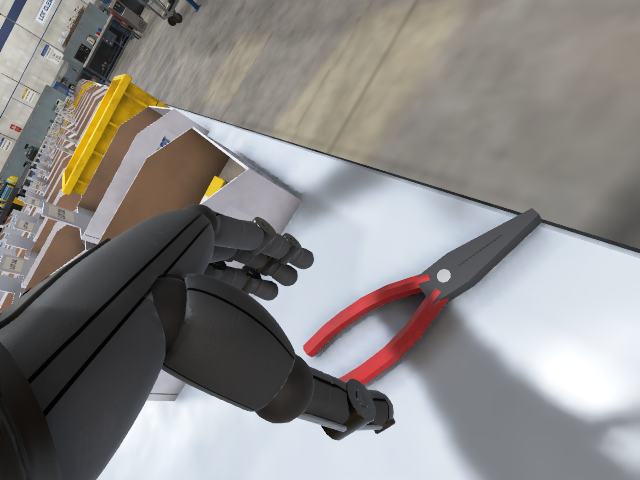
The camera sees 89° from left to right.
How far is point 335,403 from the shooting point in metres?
0.100

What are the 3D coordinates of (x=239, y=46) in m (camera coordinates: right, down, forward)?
(-0.790, -1.900, 3.202)

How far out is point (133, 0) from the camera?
516.79 inches

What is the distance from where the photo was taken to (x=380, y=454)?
0.756 feet

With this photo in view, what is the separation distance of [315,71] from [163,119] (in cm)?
161.4

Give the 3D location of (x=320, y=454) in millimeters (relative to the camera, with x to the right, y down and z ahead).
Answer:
(0, 172, 261)

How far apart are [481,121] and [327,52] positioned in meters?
1.258

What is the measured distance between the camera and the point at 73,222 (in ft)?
2.249

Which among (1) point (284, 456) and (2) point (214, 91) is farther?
(2) point (214, 91)

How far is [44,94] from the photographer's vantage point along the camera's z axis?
961.9cm

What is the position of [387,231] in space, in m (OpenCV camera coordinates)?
(0.061, -0.008, 0.295)

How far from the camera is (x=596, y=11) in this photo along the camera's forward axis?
0.991 m

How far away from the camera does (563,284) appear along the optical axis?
195mm

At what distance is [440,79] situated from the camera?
4.305 feet

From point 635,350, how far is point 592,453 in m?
0.056

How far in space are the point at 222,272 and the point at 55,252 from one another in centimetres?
102.7

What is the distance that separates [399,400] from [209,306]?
206mm

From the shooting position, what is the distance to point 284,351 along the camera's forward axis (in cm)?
8.6

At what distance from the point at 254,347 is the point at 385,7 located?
2136 mm

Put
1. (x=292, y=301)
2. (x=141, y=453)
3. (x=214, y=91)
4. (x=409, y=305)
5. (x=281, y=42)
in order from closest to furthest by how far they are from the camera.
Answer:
(x=409, y=305) → (x=292, y=301) → (x=141, y=453) → (x=281, y=42) → (x=214, y=91)

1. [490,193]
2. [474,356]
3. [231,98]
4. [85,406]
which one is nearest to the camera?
[85,406]

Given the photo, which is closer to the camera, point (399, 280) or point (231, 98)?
point (399, 280)

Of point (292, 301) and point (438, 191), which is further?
point (292, 301)
